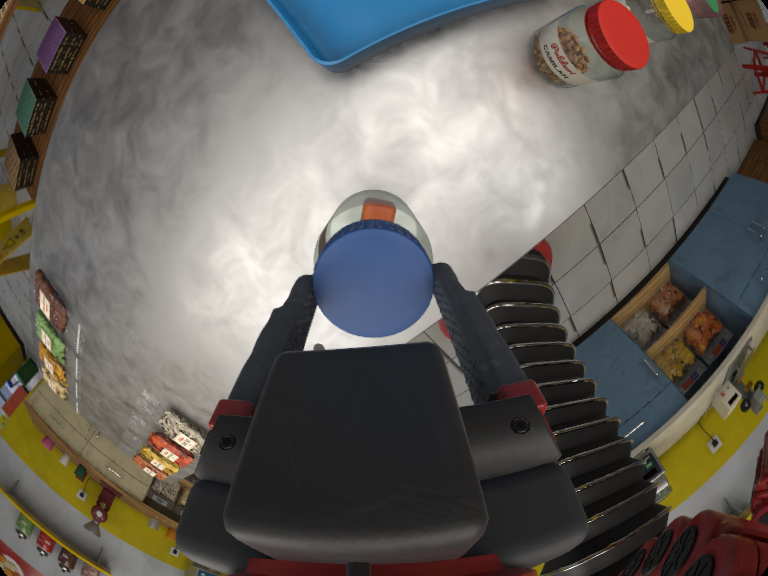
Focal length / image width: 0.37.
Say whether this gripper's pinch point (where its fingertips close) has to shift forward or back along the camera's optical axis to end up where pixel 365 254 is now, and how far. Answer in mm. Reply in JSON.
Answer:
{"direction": "back", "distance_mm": 21}

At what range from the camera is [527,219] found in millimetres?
307

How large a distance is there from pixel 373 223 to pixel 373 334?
0.07 metres

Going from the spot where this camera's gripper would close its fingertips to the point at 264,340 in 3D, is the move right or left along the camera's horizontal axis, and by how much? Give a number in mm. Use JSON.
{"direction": "left", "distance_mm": 42}

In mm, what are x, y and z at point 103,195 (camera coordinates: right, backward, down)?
(-415, -261, -137)

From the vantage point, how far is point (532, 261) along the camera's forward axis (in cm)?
94.8

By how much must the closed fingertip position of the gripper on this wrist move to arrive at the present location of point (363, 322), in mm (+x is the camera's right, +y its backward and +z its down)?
(-6, 3, 24)

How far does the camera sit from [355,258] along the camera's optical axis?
14.8 cm

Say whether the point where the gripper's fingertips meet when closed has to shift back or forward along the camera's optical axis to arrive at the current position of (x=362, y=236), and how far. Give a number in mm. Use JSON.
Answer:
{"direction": "back", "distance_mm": 26}

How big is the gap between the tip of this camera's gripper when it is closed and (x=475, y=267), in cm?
20.3

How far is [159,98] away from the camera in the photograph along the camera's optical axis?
0.713 feet

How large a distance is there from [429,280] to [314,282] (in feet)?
0.21

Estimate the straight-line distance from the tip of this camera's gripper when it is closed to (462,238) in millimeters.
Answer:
184

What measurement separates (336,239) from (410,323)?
6.5 cm

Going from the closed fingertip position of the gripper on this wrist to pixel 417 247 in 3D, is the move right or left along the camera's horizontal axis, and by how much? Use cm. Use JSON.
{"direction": "right", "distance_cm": 2.3}

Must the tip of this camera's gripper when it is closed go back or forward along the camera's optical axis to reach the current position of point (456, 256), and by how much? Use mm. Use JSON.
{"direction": "forward", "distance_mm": 158}

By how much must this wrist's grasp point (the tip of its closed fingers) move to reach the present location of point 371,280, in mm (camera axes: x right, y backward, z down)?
(-1, 15, 0)

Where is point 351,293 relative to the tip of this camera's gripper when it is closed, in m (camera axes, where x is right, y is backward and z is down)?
(-0.012, 0.012, 0.007)

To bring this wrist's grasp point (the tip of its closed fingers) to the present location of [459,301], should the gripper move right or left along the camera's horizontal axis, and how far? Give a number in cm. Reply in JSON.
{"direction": "right", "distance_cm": 3.9}

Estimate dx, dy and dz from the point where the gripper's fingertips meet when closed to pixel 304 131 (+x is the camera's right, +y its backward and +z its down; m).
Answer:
(-0.076, -0.090, -0.158)
